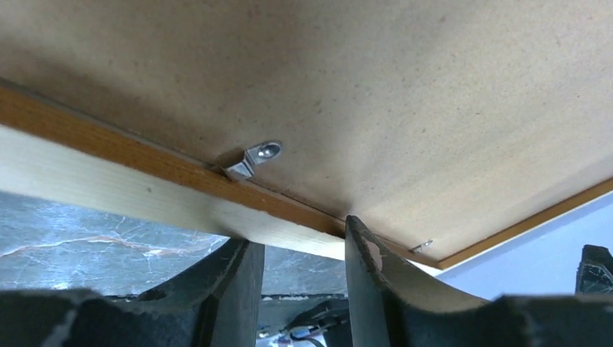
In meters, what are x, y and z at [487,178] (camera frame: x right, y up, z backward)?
(0.091, -0.002, -0.180)

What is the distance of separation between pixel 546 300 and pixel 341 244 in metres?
0.135

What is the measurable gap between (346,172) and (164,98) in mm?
70

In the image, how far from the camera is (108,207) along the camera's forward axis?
9.1 centimetres

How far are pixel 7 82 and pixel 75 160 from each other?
0.057 ft

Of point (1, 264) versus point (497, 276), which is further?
point (497, 276)

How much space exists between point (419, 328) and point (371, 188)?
0.098 metres

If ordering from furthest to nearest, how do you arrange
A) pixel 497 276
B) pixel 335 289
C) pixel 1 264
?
pixel 497 276 → pixel 335 289 → pixel 1 264

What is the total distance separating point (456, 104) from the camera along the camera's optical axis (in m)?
0.113

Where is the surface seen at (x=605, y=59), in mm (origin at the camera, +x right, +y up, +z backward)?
(102, 39, -121)

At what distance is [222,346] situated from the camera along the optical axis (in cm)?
7.0

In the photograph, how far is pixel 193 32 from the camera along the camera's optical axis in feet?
0.214

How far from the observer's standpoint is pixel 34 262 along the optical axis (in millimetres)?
118

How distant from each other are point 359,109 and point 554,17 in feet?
0.183

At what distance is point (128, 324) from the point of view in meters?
0.041

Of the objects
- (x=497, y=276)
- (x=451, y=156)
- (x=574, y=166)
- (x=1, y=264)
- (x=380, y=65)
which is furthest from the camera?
(x=497, y=276)

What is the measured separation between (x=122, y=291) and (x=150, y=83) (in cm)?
12.9

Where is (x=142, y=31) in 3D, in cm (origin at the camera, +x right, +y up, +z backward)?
(-2.8, 2.5, -6.2)

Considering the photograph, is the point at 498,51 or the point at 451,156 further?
the point at 451,156

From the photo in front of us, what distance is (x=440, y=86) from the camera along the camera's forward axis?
4.03 inches

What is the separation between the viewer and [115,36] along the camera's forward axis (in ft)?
0.201

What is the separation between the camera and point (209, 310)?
0.064 m

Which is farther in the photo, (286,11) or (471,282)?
(471,282)
